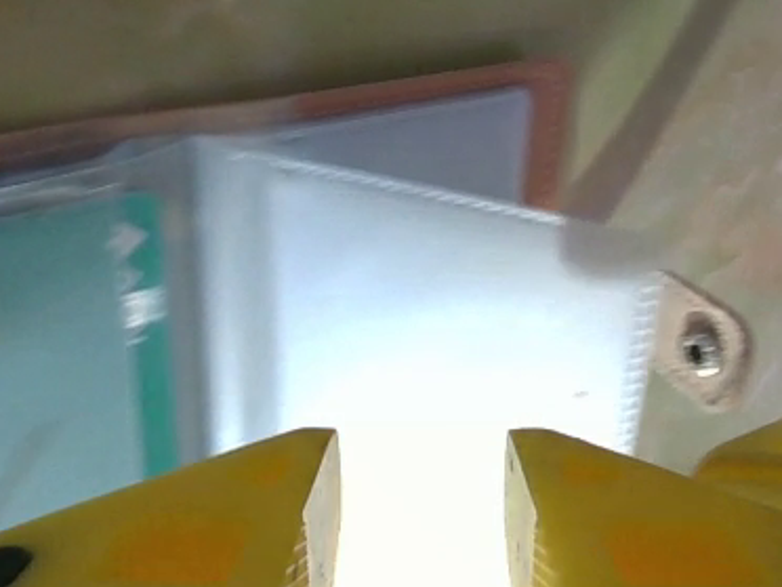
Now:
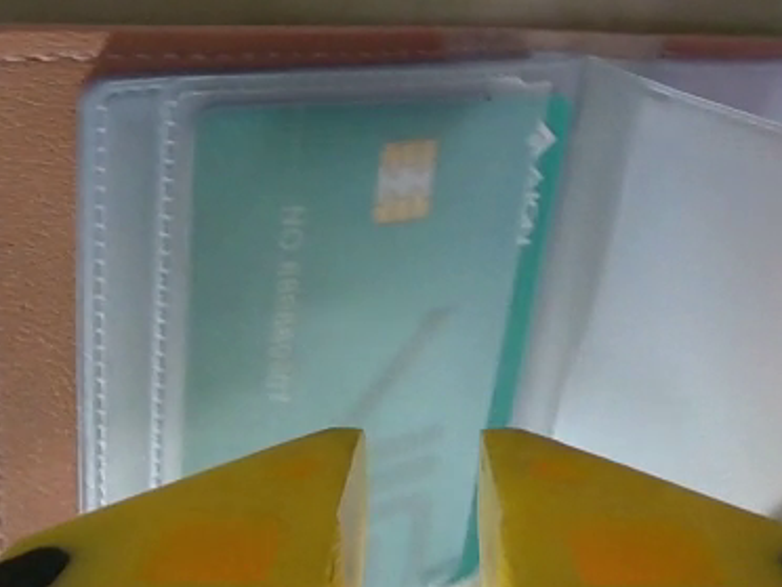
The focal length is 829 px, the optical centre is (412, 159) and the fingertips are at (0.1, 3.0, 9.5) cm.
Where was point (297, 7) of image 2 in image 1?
out of view
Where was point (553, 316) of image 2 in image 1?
[227, 394]
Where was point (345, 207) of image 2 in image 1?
out of view
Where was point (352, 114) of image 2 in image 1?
out of view
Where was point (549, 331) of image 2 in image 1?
[225, 408]
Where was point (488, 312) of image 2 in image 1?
[111, 413]
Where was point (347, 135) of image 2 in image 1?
out of view
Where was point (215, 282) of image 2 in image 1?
out of view
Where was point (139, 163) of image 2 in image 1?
out of view
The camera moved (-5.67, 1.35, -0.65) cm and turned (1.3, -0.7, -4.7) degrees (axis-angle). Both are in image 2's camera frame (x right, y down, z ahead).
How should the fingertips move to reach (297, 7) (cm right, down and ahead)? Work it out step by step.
Same point in image 1: out of view, so can't triangulate
Depth by eye: about 9.9 cm
Right of the camera = (x - centre x) * depth / focal length = (297 - 412) * 9.9 / 829 = -1.4 cm
Down from the camera = (y - centre y) * depth / focal length = (7 - 159) * 9.9 / 829 = -1.8 cm
From the fingertips = (right, down, depth) - fingertips = (-1.4, -1.8, 9.9) - (0.1, 3.0, 9.5) = (-1.5, -4.8, 0.4) cm
Is that point where the fingertips would close? no
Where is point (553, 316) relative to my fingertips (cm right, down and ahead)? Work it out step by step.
Same point in image 1: (227, 394)
Lens distortion: small
Without the rotation = (227, 394) rotated by (-1.3, 0.7, 4.7) degrees = (217, 398)
Disparity in x = 217 - 553 = -336 px
Pixels from centre = 217 - 412 = -195 px
Depth = (focal length * move right - pixels from centre * move ahead) / disparity = (829 * (-5.67) - (-195) * (-0.65)) / (-336) = (-4700.43 - 126.75) / (-336) = -4827.18 / (-336) = 14.4 cm
Right of the camera = (x - centre x) * depth / focal length = (553 - 412) * 14.4 / 829 = 2.4 cm
Down from the camera = (y - centre y) * depth / focal length = (316 - 159) * 14.4 / 829 = 2.7 cm
From the fingertips = (right, down, depth) - fingertips = (2.4, 2.7, 14.4) - (0.1, 3.0, 9.5) = (2.3, -0.3, 4.9) cm
Is that point where the fingertips would close? no
